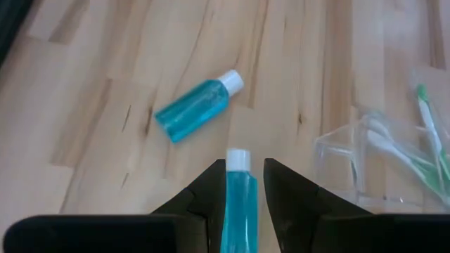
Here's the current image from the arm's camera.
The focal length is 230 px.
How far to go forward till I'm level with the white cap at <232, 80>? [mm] 129 mm.
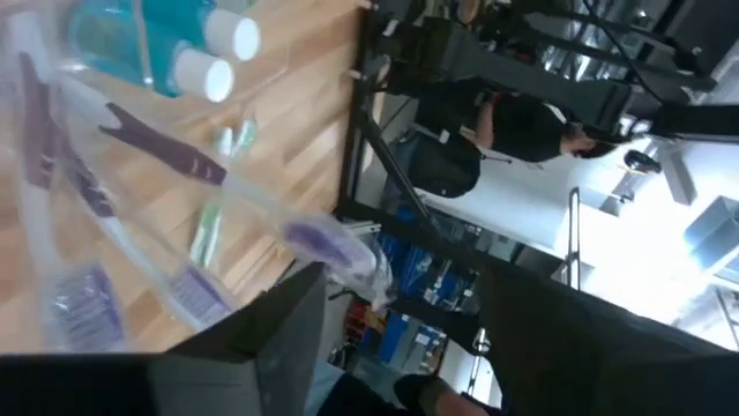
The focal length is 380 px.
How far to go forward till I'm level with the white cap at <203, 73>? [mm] 104 mm.
